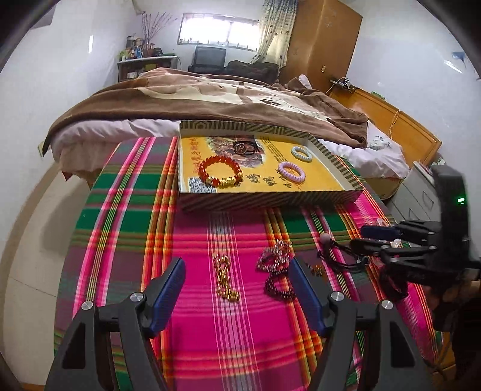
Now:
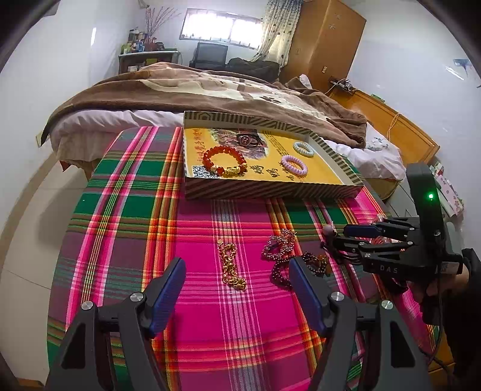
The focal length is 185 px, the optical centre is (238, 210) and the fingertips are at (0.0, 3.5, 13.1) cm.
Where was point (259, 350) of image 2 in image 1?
[252, 360]
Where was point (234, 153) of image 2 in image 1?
[230, 162]
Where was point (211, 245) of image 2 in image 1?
[206, 258]
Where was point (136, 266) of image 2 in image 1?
[135, 279]
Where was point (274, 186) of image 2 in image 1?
[270, 196]
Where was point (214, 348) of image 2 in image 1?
[208, 358]
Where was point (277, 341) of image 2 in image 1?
[270, 351]
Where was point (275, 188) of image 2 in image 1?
[271, 197]
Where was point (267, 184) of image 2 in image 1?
[262, 195]
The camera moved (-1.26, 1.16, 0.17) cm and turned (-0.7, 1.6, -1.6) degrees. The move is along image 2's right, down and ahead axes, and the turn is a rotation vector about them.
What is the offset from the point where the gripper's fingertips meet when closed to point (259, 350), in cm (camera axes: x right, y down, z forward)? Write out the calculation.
In image 1: (252, 360)
Lens distortion: too large to triangulate
Depth by eye: about 12.3 cm
Right of the camera: about 1.8 cm
Down from the camera: about 11.8 cm
Offset = (right, down, depth) - fingertips = (1.8, 11.8, 12.3) - (0.0, 3.5, 13.1) = (1.8, 8.3, -0.8) cm
Would the fingertips close on that exact spot? no
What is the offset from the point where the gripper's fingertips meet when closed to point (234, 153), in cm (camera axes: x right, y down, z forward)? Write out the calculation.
In image 1: (230, 162)
Lens distortion: small
Without the rotation = (230, 162) rotated by (0.7, -1.6, 1.6) degrees = (226, 159)
Shift in x = 226 - 234 = -8 px, too small to triangulate
Depth by eye: about 29.8 cm
Right of the camera: about -0.7 cm
Down from the camera: about -9.5 cm
Offset = (right, down, depth) - fingertips = (-0.7, -9.5, 29.8) - (0.0, 3.5, 13.1) = (-0.7, -13.0, 16.7) cm
Would the fingertips close on that exact spot? no
